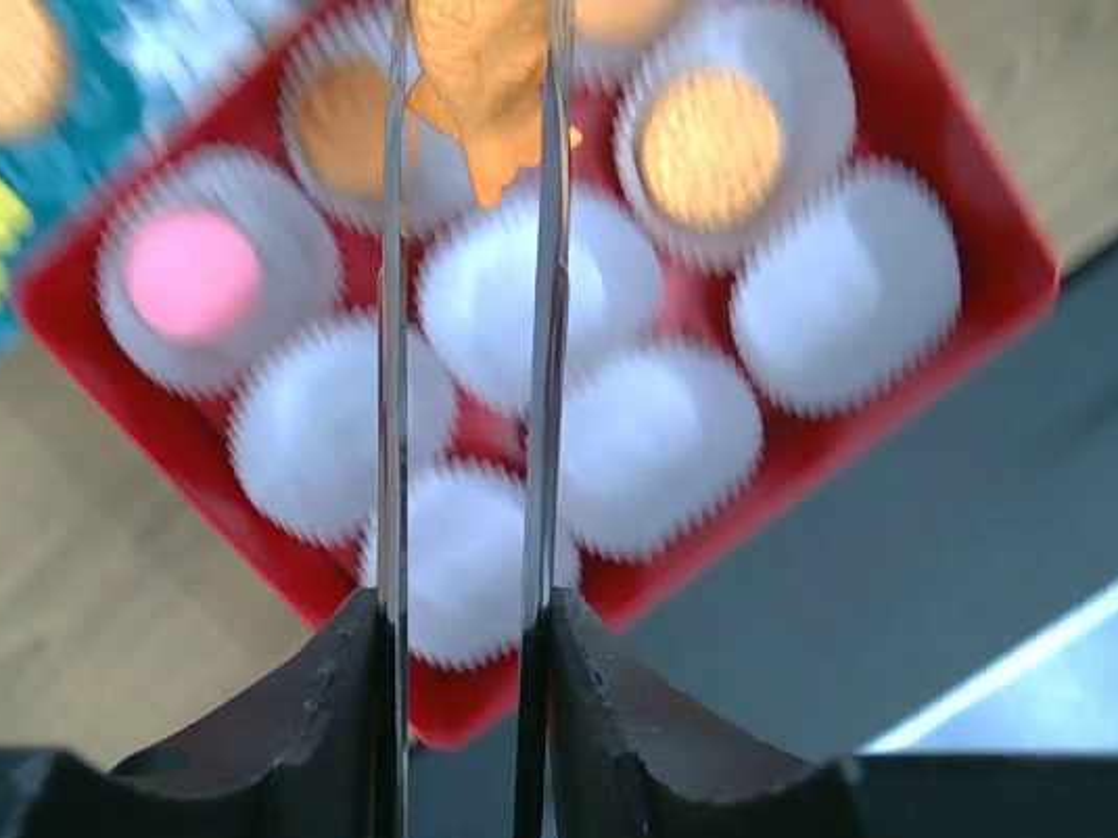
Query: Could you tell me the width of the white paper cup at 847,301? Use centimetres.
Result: 8.0 cm
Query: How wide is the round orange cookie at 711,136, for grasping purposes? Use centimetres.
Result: 4.9 cm
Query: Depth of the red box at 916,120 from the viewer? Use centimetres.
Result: 24.9 cm
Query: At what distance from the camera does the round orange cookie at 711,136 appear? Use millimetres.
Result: 270 mm
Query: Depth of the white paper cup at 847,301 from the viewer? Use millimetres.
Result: 292 mm
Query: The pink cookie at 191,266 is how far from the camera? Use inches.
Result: 10.7 in
